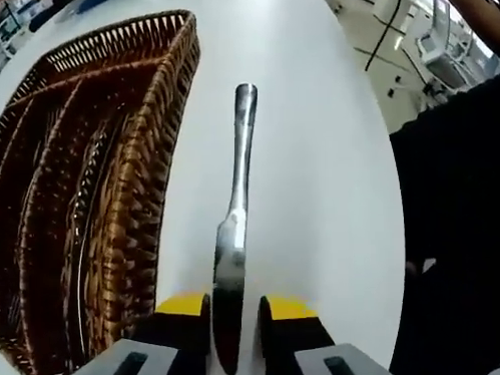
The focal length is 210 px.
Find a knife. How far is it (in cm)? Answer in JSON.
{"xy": [228, 286], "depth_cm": 11.4}
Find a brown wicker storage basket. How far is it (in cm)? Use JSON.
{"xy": [63, 229], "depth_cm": 12.3}
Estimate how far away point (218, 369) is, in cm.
10.2
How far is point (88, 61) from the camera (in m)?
0.191
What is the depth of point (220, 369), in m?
0.102
